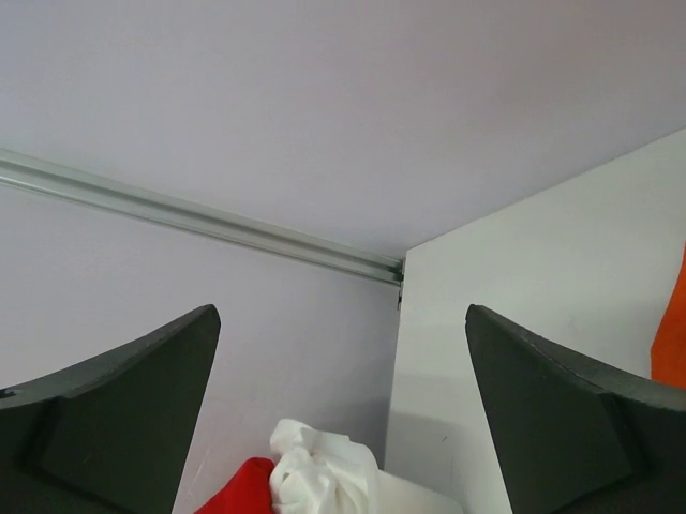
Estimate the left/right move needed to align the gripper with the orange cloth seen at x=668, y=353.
Just about 18 cm right.
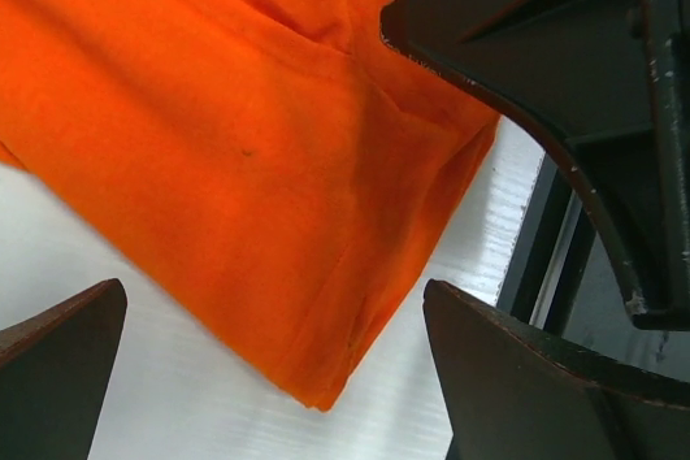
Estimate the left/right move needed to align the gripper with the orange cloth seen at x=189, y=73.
Just about 3 cm left.
